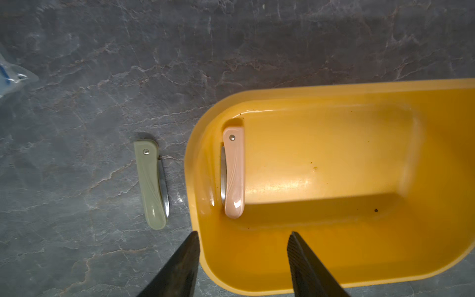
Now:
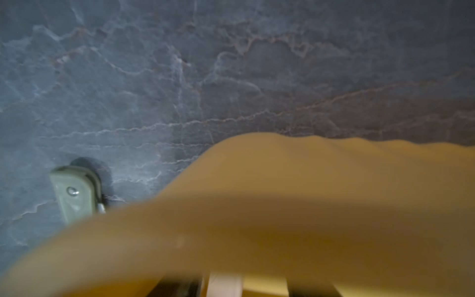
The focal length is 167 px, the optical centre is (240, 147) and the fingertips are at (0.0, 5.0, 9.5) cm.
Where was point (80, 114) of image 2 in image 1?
[150, 108]
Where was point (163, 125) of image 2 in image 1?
[197, 108]
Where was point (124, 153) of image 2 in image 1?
[174, 127]
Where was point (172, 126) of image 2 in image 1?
[201, 108]
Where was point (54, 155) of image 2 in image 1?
[130, 135]
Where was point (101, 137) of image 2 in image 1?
[161, 120]
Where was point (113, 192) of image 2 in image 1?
[166, 152]
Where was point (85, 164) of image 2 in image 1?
[150, 137]
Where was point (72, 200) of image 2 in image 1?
[145, 158]
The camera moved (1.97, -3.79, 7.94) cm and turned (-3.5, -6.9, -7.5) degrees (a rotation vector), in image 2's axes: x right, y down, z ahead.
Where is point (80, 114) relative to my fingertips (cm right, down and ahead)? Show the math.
In image 1: (150, 108)
Lens distortion: small
Corrected for the turn = (150, 108) rotated by (3.5, 6.9, 7.5) degrees = (179, 90)
Parallax in x = 179 - 80 = 99 px
Pixels from centre = 179 - 240 = -61 px
Depth = (focal length * move right - pixels from centre * move ahead) / parallax = (167 * 1.97 - (-61) * 7.94) / 99 = (328.99 - (-484.34)) / 99 = 813.33 / 99 = 8.2 cm
Right of the camera = (x - centre x) * depth / focal length = (80 - 240) * 8.2 / 167 = -7.9 cm
Down from the camera = (y - centre y) * depth / focal length = (114 - 147) * 8.2 / 167 = -1.6 cm
From the fingertips = (right, down, depth) - fingertips = (-7.9, -1.6, 8.2) - (0.0, 5.0, 9.5) = (-7.9, -6.6, -1.3) cm
Between the fingers? no
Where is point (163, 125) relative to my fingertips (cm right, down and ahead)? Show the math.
In image 1: (197, 108)
Lens distortion: small
Corrected for the turn = (197, 108) rotated by (3.5, 6.9, 7.5) degrees = (223, 94)
Parallax in x = 223 - 163 = 60 px
Pixels from centre = 223 - 240 = -17 px
Depth = (focal length * move right - pixels from centre * move ahead) / parallax = (167 * 1.97 - (-17) * 7.94) / 60 = (328.99 - (-134.98)) / 60 = 463.97 / 60 = 7.7 cm
Right of the camera = (x - centre x) * depth / focal length = (163 - 240) * 7.7 / 167 = -3.6 cm
Down from the camera = (y - centre y) * depth / focal length = (125 - 147) * 7.7 / 167 = -1.0 cm
From the fingertips = (right, down, depth) - fingertips = (-3.6, -1.0, 7.7) - (0.0, 5.0, 9.5) = (-3.6, -6.0, -1.8) cm
Between the fingers? no
